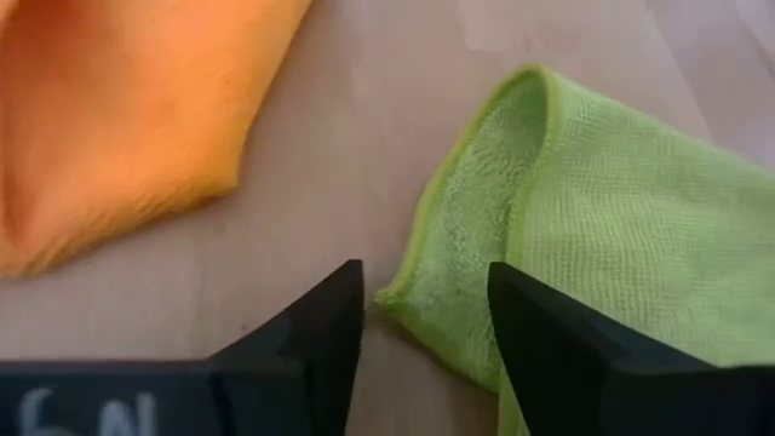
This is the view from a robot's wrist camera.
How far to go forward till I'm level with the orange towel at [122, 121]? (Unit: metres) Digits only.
0.009

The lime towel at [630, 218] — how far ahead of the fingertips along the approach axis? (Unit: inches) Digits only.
0.7

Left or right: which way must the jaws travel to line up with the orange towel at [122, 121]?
left

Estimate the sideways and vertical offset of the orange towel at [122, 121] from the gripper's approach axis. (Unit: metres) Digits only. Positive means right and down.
(-0.080, -0.043)

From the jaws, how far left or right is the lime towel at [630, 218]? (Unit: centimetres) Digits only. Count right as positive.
6.6

